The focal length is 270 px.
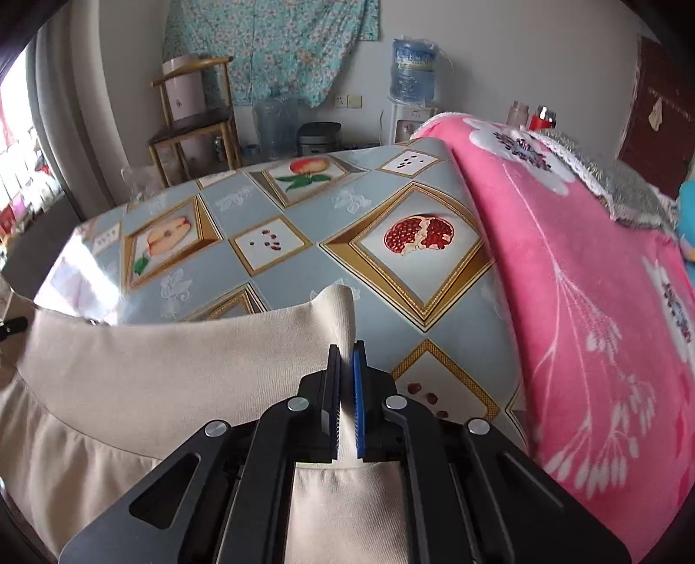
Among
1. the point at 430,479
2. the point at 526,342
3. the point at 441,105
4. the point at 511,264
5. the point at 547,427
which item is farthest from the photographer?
the point at 441,105

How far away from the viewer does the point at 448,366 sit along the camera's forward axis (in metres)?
0.16

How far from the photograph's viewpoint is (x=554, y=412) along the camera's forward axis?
0.13m

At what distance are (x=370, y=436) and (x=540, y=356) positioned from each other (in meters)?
0.18

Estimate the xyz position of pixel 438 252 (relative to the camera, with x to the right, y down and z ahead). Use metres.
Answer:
(0.080, -0.030, 0.218)

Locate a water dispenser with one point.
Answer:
(412, 87)

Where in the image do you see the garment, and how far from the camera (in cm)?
(165, 382), 14.7 cm

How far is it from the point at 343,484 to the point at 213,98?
192.0cm

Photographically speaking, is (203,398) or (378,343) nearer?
(203,398)

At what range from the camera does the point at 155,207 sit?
0.33m

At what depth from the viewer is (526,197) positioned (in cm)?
26.3

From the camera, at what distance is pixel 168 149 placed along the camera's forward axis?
1.17 meters

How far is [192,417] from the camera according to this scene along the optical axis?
13.4cm

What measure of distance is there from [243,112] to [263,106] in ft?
0.63

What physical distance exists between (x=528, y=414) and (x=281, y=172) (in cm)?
40.7

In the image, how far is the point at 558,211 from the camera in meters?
0.26

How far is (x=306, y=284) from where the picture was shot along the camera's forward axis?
0.23 metres

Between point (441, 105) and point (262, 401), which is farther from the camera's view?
point (441, 105)

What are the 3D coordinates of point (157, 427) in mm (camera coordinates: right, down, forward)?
(-124, 93, 126)

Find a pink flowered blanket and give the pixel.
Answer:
[586, 269]
